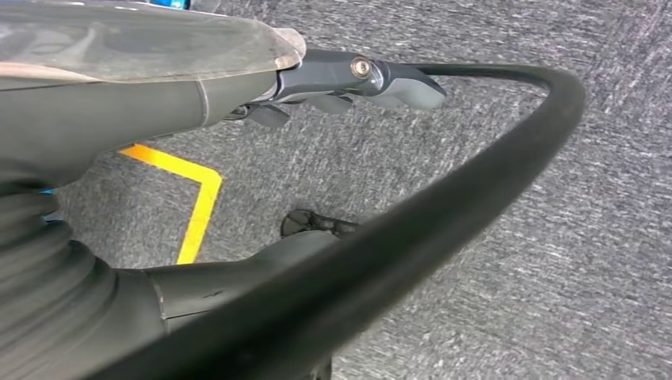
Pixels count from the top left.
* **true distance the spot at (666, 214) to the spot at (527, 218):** 141 mm
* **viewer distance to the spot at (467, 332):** 464 mm
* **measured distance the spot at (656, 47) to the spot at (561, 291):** 290 mm
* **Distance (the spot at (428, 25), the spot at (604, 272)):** 366 mm
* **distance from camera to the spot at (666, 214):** 382 mm
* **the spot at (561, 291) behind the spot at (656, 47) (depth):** 66 mm
